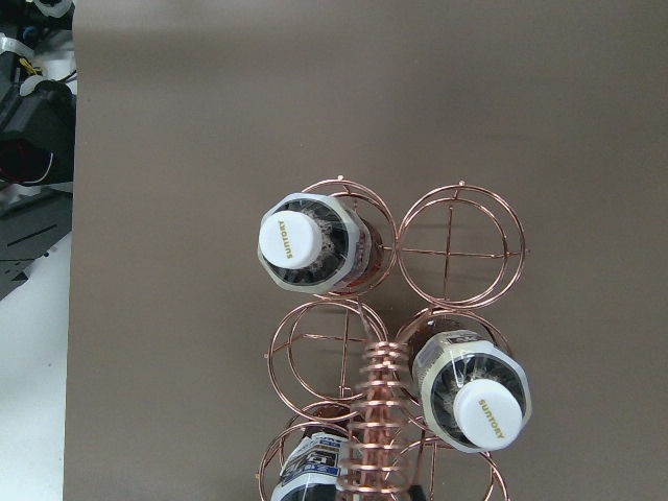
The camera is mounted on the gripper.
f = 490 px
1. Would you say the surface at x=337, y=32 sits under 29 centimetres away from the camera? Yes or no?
no
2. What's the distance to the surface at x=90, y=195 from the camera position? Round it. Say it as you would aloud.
fifty centimetres
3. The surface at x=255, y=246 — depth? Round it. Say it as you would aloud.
forty-nine centimetres
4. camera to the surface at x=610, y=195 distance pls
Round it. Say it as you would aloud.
forty-six centimetres
